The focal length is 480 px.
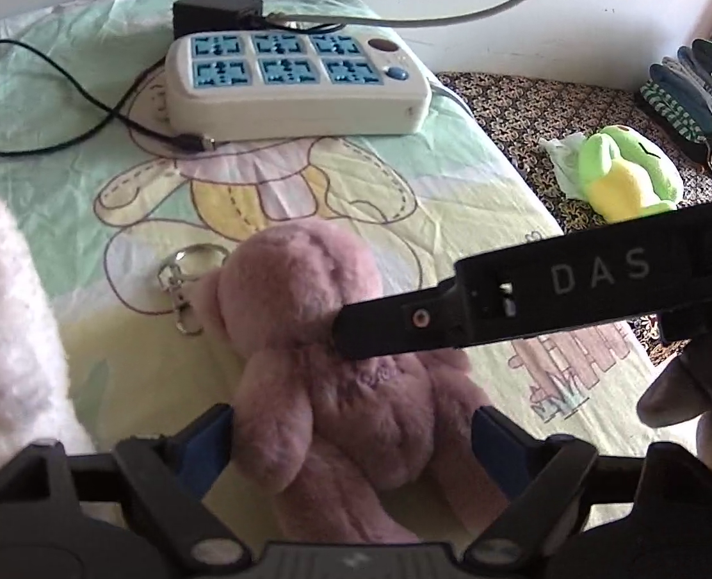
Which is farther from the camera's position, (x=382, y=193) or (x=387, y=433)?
(x=382, y=193)

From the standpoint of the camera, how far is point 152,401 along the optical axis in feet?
0.577

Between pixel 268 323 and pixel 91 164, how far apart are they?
6.93 inches

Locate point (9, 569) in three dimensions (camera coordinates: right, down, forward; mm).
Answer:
(-49, 39, 45)

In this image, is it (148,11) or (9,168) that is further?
(148,11)

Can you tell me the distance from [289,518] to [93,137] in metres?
0.252

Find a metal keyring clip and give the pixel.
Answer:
(176, 284)

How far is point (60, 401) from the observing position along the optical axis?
10.8 cm

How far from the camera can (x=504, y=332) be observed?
9.8 cm

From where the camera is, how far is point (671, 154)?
73.1cm

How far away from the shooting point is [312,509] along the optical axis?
0.130 meters

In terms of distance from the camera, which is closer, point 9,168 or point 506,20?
point 9,168

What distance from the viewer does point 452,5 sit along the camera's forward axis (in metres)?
0.558

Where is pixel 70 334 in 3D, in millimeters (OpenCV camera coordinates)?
(-126, 19, 183)

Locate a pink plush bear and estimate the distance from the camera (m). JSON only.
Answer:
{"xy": [339, 383], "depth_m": 0.149}

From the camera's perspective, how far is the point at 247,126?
0.875ft

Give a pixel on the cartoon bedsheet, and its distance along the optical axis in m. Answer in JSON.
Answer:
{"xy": [410, 204], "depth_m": 0.273}

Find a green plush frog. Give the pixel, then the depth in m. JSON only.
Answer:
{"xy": [627, 179], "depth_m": 0.492}

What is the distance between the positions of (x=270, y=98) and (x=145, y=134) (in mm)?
83

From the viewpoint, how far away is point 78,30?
1.033 ft

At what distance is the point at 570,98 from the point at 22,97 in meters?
0.796
